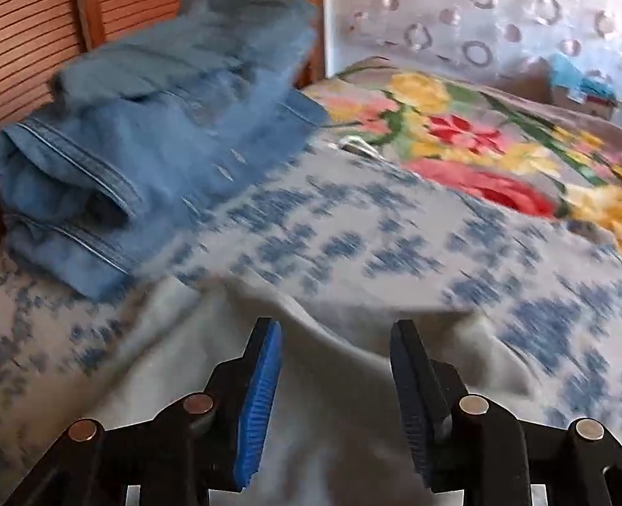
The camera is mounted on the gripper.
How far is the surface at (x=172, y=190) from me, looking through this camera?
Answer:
~23.8 cm
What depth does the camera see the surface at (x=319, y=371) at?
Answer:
~19.6 cm
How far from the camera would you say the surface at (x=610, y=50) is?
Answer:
~124.2 cm
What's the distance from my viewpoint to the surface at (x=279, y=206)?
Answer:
~32.2 cm
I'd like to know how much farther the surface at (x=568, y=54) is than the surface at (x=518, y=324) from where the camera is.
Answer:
~115.7 cm
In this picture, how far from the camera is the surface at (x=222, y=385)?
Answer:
~9.1 cm
